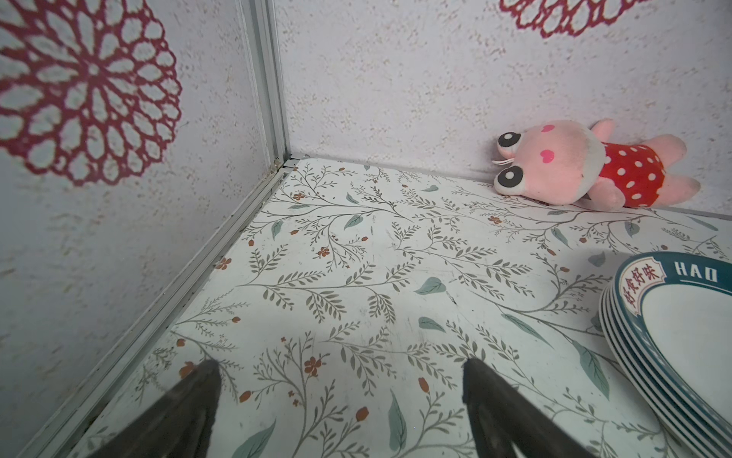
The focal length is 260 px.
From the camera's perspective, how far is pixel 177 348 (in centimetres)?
21.0

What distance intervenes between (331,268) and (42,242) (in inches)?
9.08

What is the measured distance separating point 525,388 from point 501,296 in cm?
7.7

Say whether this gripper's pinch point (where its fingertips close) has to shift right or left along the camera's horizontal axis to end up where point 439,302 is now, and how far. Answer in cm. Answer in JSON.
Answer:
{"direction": "right", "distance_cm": 9.0}

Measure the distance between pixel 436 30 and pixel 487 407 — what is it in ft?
1.31

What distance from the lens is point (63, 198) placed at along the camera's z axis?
20.1 centimetres

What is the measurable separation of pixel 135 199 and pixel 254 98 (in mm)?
237

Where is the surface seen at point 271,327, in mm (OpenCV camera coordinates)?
(-64, 82, 224)

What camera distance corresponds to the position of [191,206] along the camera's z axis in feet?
1.07

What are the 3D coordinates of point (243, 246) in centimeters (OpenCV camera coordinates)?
(-11.5, 2.1, 29.2)

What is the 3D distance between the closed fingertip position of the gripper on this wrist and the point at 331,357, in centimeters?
12.2

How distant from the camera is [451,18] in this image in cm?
32.7

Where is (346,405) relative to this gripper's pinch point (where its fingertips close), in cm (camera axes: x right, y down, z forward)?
(0.2, 6.8, 8.8)

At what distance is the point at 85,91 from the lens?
20.3 cm

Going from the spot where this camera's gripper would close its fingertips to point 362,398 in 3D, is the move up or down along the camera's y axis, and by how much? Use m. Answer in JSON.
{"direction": "down", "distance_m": 0.065}

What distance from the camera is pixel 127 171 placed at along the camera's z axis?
24.4 cm

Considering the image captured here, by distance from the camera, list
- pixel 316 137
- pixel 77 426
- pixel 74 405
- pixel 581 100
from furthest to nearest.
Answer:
pixel 316 137 → pixel 581 100 → pixel 74 405 → pixel 77 426

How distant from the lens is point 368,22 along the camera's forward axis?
1.154 feet

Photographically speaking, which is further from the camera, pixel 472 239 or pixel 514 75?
pixel 514 75

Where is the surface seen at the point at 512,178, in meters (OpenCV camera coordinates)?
(0.227, -0.062, 0.345)

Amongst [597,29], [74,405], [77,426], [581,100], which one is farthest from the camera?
[581,100]

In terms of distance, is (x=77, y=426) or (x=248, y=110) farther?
(x=248, y=110)

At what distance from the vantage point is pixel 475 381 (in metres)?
0.09

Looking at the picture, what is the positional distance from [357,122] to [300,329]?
33.5 cm

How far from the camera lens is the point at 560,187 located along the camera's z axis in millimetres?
317

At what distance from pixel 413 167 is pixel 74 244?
0.42 metres

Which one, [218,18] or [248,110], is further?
[248,110]
